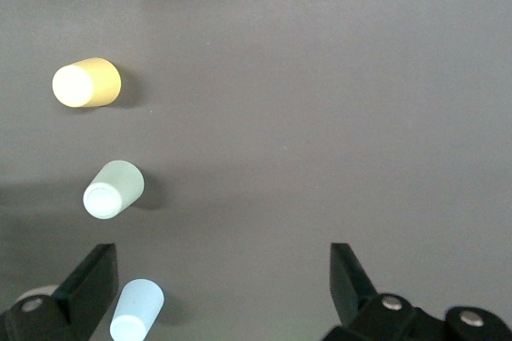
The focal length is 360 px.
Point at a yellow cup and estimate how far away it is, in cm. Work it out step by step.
Pixel: (85, 84)
Edges: (53, 82), (120, 82)
Size in the image = 120 - 53 = 67 px
True size ≈ 9.9 cm
Distance = focal length × true size / size in the image = 360 × 9.9 / 67 = 53.2 cm
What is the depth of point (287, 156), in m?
0.594
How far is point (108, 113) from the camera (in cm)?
58.1
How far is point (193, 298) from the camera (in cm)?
64.5
